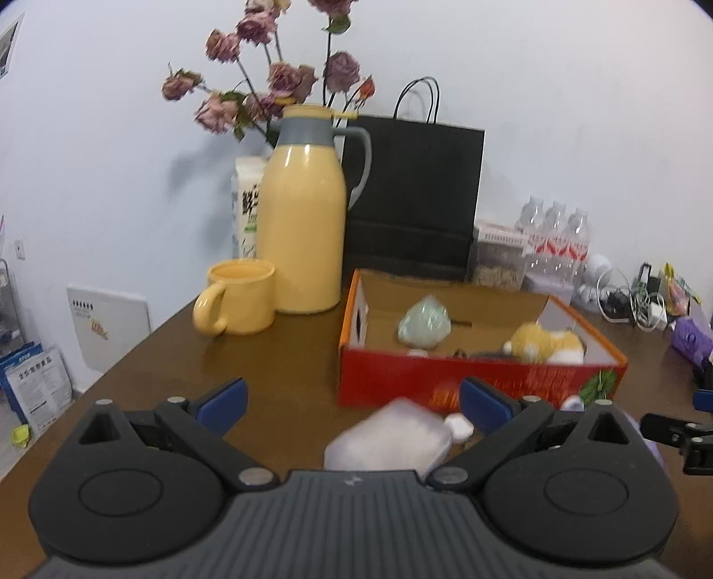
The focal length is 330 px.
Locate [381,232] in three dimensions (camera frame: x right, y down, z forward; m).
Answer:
(0.049, -0.120, 0.609)

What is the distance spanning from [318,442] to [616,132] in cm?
91.3

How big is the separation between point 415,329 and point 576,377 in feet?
0.68

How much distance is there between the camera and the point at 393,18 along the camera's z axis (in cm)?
53.8

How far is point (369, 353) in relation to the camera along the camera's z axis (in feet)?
0.94

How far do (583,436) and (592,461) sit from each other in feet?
0.05

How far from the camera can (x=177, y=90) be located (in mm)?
471

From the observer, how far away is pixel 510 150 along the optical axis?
62.3 cm

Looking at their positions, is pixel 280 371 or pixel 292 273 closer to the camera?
pixel 280 371

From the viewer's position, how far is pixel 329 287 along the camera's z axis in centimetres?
52.1

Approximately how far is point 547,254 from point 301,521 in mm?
750

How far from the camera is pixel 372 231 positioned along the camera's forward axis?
611 millimetres

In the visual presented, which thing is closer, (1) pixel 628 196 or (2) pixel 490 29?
(2) pixel 490 29

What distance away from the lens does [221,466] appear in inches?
2.42

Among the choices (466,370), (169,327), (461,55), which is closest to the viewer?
(466,370)

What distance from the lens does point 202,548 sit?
37mm

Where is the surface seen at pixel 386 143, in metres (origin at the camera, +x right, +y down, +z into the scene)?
(0.058, -0.280, 0.558)

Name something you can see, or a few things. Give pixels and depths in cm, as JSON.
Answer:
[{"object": "yellow plush toy", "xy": [544, 345], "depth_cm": 37.0}, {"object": "yellow thermos", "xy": [302, 231], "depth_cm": 46.6}, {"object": "whitish bottle", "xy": [392, 441], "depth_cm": 22.5}, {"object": "pale green ball", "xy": [423, 320], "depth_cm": 40.9}, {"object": "red cardboard box", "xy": [416, 377], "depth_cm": 29.2}, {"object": "yellow mug", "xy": [241, 295], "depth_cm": 41.3}]
